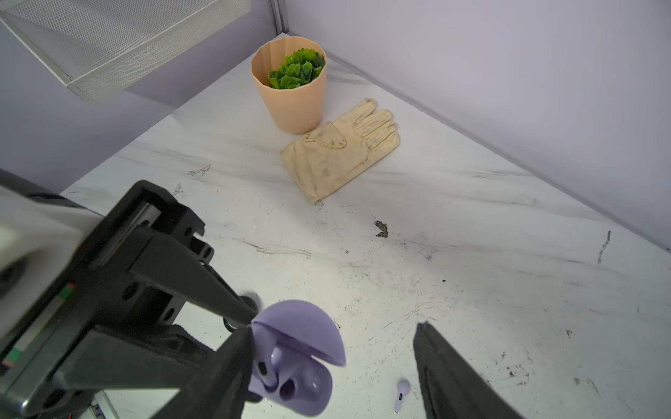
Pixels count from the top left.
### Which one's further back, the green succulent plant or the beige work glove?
the beige work glove

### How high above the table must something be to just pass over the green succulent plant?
13.0 centimeters

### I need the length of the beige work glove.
24.1 centimeters

